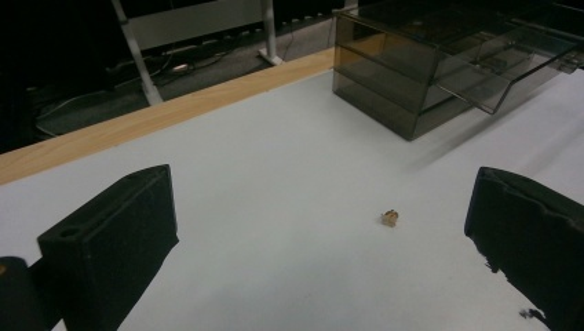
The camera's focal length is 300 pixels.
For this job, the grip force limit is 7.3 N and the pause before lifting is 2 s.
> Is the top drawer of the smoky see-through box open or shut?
Open
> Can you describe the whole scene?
Two dark gripper fingers reach in over a white tabletop with a light wooden edge. A small brown crumpled-looking object lies on the surface, and a smoky transparent drawer box with its top drawer pulled out stands at the upper right. Behind the table, the background is dark with pale furniture legs and some cables on the floor.
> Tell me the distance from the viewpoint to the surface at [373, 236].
It's 247 millimeters away.
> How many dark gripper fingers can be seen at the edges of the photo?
There are two dark gripper fingers.
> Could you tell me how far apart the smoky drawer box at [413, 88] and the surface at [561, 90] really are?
263 millimeters or so.
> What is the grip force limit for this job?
7.3 N
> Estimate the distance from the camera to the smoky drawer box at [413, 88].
Roughly 294 millimeters from the viewpoint.
